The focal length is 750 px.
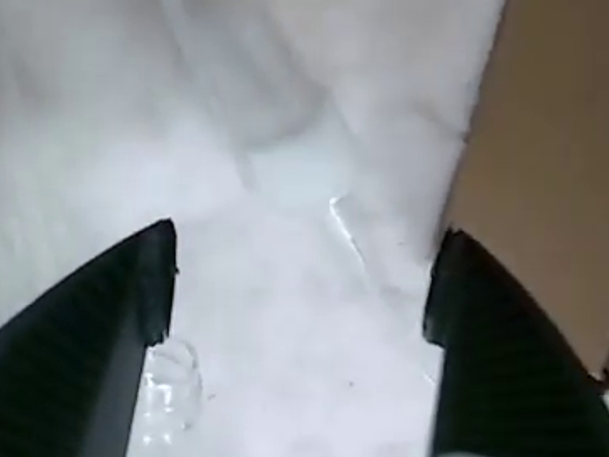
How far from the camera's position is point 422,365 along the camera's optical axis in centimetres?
23.1

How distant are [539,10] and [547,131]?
0.030 m

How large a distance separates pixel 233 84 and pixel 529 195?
0.077 metres

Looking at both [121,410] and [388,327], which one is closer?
[121,410]

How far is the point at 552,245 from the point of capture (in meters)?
0.181

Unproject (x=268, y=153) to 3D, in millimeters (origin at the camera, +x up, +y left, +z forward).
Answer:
(18, 9, 180)

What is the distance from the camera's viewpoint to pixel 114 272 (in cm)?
12.2

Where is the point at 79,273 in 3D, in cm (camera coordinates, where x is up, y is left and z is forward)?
(-0.7, 3.6, 12.0)

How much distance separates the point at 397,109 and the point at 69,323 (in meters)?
0.112

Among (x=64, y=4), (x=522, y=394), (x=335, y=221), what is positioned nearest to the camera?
(x=522, y=394)

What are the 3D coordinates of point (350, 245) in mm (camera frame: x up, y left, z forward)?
(-4, -12, 202)

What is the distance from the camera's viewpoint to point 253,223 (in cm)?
18.5

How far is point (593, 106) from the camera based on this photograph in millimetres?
173

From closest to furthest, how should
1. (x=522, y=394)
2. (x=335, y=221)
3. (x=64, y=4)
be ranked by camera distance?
1. (x=522, y=394)
2. (x=64, y=4)
3. (x=335, y=221)

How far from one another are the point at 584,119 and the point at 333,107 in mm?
56

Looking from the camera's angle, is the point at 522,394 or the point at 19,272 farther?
the point at 19,272

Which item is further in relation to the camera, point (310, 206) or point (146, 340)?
point (310, 206)

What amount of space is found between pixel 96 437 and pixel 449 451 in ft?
0.140

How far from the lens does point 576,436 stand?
0.092 m

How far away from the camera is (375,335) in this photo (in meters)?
0.218

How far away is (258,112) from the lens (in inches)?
6.88

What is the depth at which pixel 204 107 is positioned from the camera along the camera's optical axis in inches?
6.59

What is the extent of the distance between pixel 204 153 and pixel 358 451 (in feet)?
0.352
